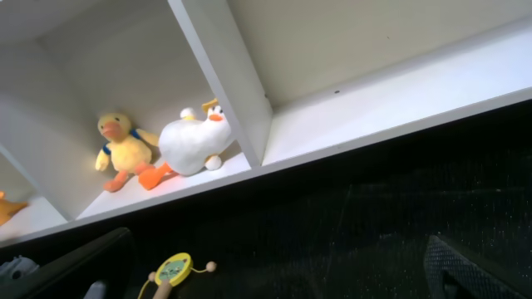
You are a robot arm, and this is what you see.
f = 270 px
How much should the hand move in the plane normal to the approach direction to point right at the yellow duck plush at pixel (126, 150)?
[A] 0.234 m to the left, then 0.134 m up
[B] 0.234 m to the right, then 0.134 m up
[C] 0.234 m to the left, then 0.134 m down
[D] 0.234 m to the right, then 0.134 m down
C
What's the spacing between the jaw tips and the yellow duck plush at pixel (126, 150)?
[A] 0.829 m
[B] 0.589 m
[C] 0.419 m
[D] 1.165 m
C
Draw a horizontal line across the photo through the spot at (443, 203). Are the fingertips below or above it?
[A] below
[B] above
A
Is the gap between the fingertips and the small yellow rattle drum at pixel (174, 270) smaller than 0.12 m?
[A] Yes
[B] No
B
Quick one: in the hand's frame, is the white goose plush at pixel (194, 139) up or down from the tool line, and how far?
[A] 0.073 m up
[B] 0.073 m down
B
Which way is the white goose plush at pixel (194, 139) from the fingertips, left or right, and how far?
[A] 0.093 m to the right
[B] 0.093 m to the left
B
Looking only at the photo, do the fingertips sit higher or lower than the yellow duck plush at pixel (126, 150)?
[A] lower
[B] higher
A
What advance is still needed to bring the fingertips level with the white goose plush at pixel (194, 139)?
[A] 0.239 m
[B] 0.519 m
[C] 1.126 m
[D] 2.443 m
A
